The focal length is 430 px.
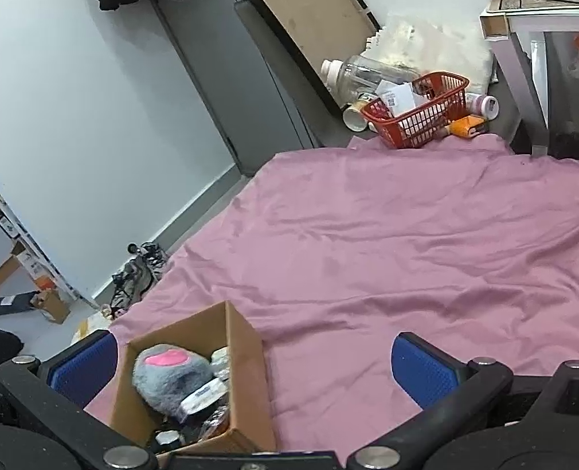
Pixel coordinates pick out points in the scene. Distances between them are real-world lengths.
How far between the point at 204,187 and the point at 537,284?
160.3 centimetres

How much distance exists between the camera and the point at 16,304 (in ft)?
5.78

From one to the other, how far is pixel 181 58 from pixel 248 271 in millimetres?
1334

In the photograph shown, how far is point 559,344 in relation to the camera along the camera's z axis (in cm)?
34.4

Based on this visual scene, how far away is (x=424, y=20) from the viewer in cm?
97.3

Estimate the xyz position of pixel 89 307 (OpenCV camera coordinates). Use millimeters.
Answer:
(-804, 296, 1579)

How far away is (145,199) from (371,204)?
1.22 meters

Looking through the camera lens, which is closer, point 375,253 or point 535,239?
point 535,239

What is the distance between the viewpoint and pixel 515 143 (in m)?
0.69

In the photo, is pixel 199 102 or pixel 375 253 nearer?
pixel 375 253

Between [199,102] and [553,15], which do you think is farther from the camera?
[199,102]

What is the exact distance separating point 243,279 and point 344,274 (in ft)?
0.53

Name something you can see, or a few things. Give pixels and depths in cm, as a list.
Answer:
- box [241, 369]: 40.3 cm
- grey plush [169, 374]: 43.8 cm

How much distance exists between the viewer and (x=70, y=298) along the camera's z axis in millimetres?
1669

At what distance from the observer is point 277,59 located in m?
0.89

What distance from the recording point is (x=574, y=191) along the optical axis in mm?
478

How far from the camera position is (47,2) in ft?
3.90

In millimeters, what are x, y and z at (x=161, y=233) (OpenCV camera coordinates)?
(-523, -6, 1702)
